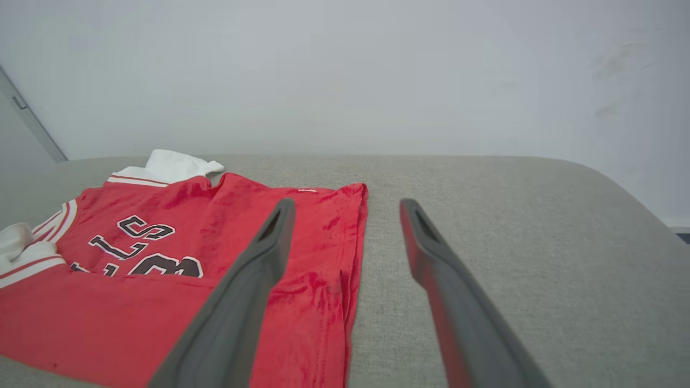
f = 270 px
<question>What's the camera depth reading for the garment at x=215, y=232?
A) 288mm
B) 87mm
C) 159mm
D) 48mm</question>
<answer>A</answer>
<question>Is the surface at x=133, y=256 at a shallower depth than the surface at x=376, y=355?
A) No
B) Yes</question>
<answer>A</answer>
<question>Which is the more faraway one, the surface at x=195, y=198 or the surface at x=570, y=334?
A) the surface at x=195, y=198
B) the surface at x=570, y=334</question>
<answer>A</answer>
<question>Length of the straight line joining the surface at x=52, y=217 and the garment at x=215, y=232?
A) 142mm
B) 486mm
C) 263mm
D) 898mm</question>
<answer>C</answer>
<question>Camera-wise, the surface at x=52, y=217 or the surface at x=110, y=347, which is closer?
A) the surface at x=110, y=347
B) the surface at x=52, y=217</question>
<answer>A</answer>
<question>Tell me the distance from the camera to the surface at x=298, y=260.
A) 417mm
B) 254mm
C) 684mm
D) 1121mm</question>
<answer>B</answer>
